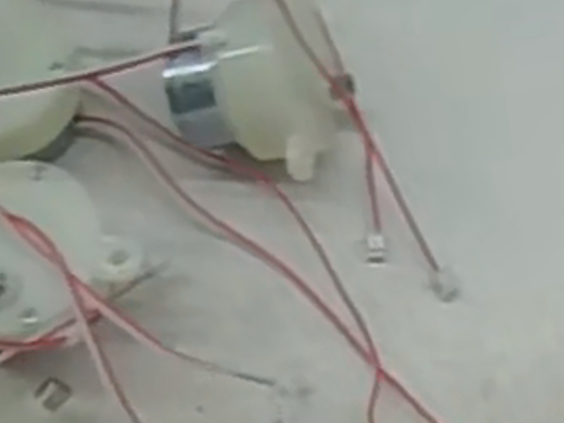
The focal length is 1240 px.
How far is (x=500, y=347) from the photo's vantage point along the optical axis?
0.788 ft

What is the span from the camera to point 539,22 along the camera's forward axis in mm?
266

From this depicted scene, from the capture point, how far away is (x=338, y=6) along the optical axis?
0.890 ft

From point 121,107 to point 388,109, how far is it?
55 millimetres

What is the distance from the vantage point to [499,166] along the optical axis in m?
0.255

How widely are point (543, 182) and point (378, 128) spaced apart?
0.119 ft

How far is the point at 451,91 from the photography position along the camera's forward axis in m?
0.263

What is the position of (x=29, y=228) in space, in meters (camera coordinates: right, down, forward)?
(-0.044, 0.003, 0.232)

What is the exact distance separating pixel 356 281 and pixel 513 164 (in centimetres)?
4.1

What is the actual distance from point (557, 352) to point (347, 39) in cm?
8.1

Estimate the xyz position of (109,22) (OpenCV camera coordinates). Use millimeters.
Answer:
(-37, -42, 282)

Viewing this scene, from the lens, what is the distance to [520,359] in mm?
239

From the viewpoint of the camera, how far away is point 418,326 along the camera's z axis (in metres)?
0.243

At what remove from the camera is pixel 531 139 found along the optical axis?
0.840ft

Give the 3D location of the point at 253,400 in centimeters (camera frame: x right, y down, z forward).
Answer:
(-0.5, 3.6, 24.2)

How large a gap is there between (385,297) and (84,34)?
0.089 m

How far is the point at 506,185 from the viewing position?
0.253 metres

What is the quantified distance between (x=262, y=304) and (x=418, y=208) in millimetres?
37
